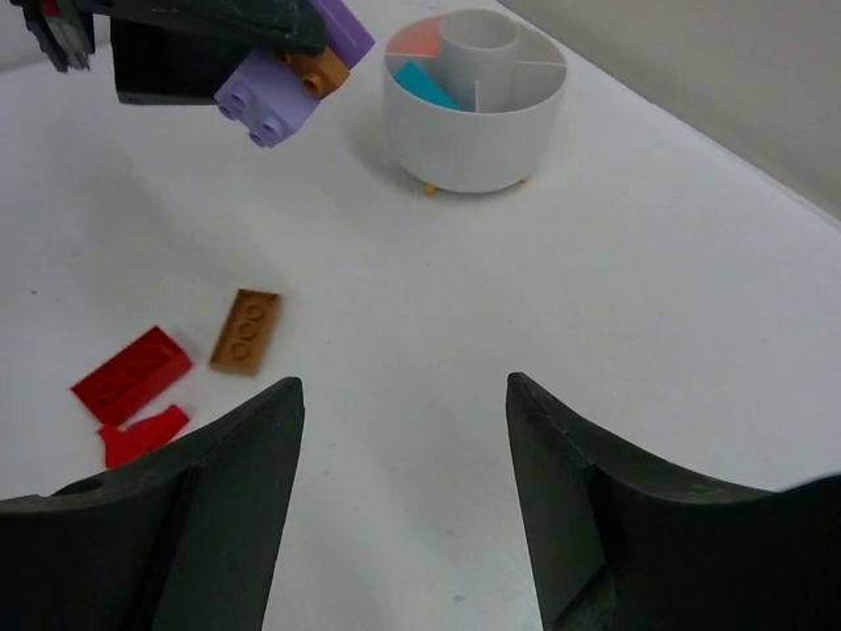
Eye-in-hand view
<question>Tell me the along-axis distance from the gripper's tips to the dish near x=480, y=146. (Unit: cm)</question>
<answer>27.1 cm forward.</answer>
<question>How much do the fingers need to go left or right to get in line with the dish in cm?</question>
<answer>Estimate: 5.0 cm right.</answer>
